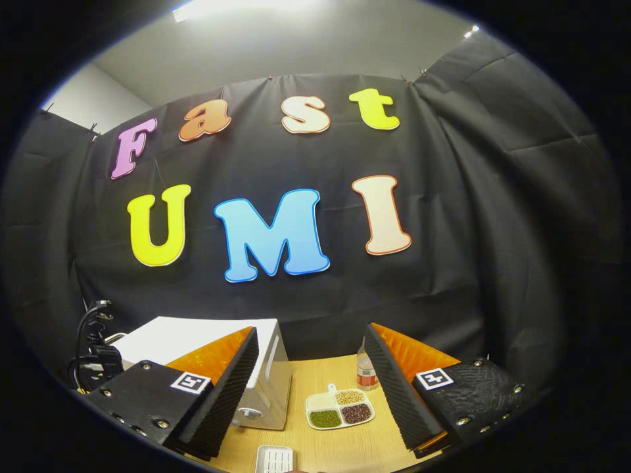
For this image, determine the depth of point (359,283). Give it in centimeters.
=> 66.0 centimeters
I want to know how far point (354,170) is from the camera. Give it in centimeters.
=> 68.8 centimeters
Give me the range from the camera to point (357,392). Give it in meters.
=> 0.389 meters
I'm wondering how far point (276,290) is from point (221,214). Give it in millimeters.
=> 333 millimeters
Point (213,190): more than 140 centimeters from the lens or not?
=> no
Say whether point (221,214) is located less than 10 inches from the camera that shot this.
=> no
